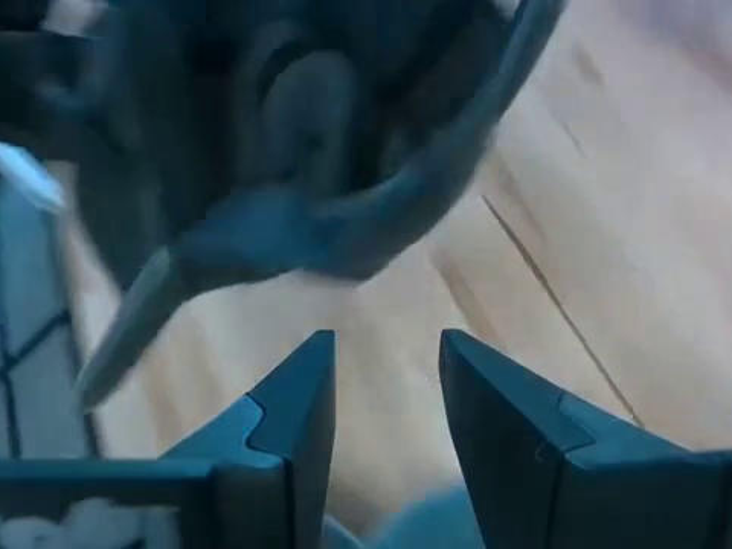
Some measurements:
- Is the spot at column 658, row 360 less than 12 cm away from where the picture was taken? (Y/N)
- N
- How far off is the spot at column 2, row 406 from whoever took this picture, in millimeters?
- 2136 mm
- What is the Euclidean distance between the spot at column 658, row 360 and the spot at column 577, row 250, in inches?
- 2.5 in
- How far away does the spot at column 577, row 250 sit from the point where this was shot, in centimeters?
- 25.5 cm
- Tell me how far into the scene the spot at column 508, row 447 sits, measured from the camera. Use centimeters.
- 7.5 cm
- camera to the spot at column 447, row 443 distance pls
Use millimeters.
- 268 mm
